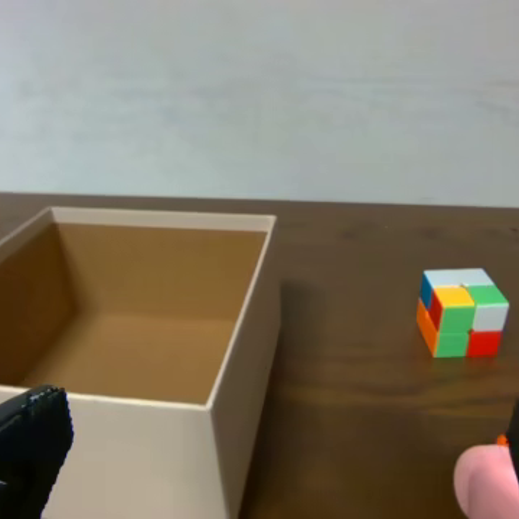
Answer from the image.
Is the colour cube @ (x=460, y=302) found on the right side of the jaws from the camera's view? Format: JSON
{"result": true}

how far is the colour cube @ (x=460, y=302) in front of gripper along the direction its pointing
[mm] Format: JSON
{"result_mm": 221}

